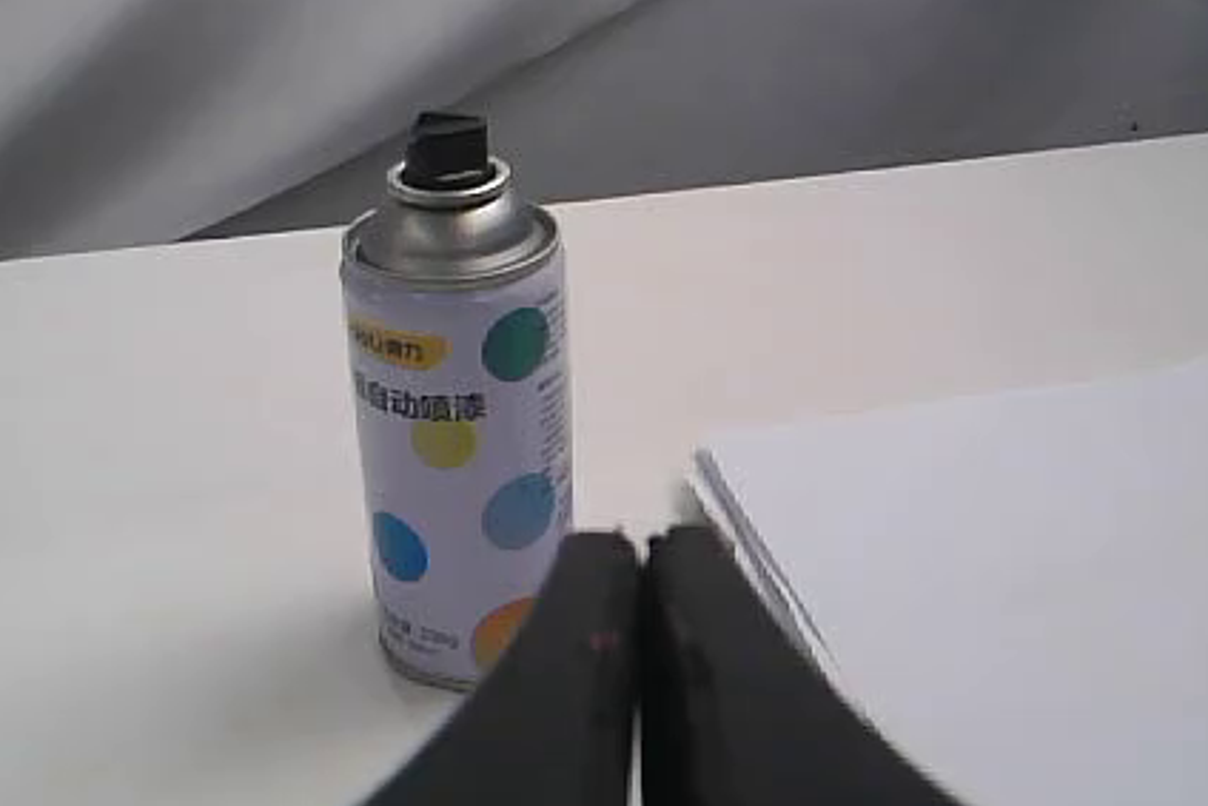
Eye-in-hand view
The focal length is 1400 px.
Query: How much jaw opening does the black nozzle near (448, 149) require, in meters?
Result: 0.020
Query: I need to know which is nearer the camera, the paper near (1200, 619) or the black nozzle near (448, 149).
Result: black nozzle
Query: From the camera, how far is the can, in meters?
Result: 0.347
